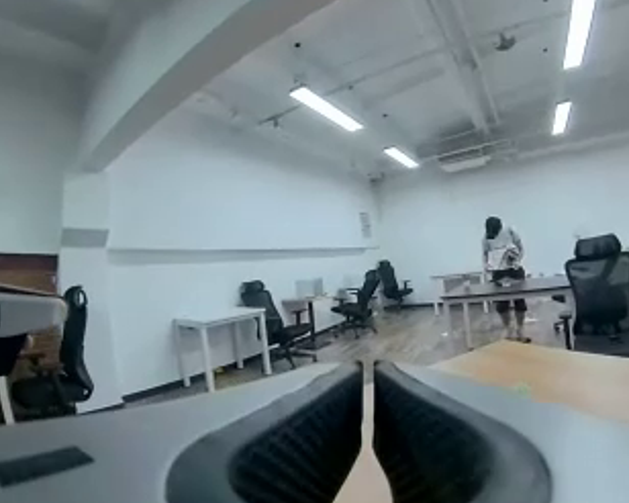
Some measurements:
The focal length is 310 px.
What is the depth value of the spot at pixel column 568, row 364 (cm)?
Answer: about 78.3 cm
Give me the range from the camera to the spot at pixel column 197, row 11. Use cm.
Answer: about 118.5 cm
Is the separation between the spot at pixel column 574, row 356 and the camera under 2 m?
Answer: yes
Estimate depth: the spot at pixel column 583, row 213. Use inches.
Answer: about 166.1 in
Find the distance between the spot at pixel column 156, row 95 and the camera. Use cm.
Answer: about 150.0 cm
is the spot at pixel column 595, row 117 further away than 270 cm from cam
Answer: yes
